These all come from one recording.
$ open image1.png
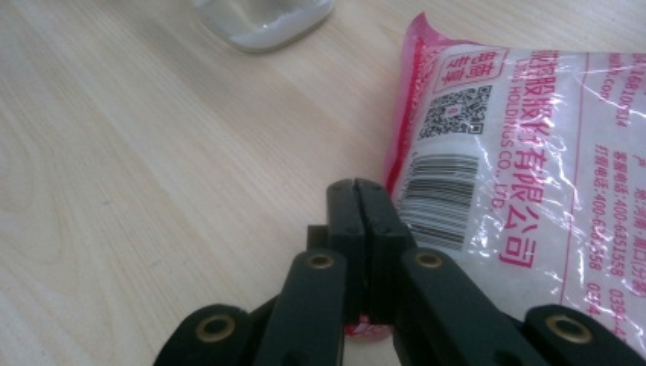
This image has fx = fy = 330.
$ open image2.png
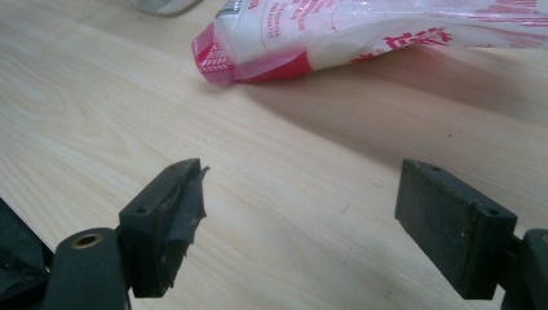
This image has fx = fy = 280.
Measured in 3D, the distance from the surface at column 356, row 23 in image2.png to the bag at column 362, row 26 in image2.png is 0.3 centimetres.
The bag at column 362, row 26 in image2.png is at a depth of 13.2 centimetres.
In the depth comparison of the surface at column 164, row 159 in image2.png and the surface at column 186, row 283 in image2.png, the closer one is the surface at column 186, row 283 in image2.png.
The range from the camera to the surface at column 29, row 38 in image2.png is 28.0 centimetres.
